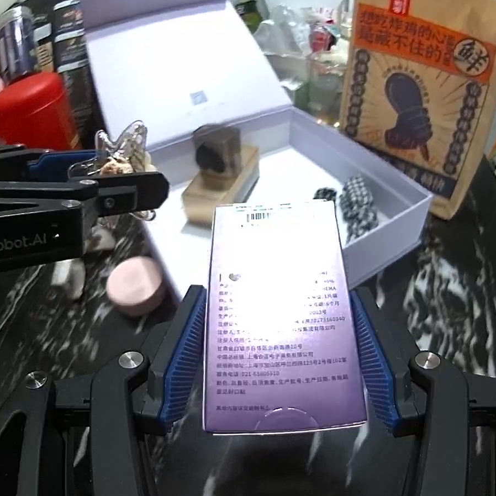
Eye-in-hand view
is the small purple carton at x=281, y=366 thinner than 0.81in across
no
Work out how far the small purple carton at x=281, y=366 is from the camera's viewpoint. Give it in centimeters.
9.5cm
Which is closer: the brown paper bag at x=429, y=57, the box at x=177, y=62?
the brown paper bag
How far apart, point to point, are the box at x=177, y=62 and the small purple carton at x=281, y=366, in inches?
15.4in
